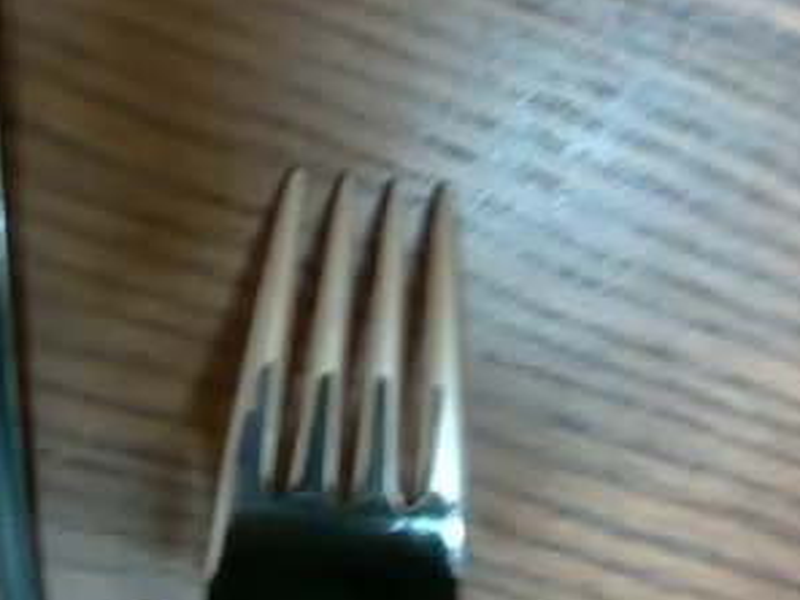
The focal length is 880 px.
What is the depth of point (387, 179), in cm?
10.0
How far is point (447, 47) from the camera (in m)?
0.097
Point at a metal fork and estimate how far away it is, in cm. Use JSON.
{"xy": [333, 568], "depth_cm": 9.8}
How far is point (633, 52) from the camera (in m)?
0.098
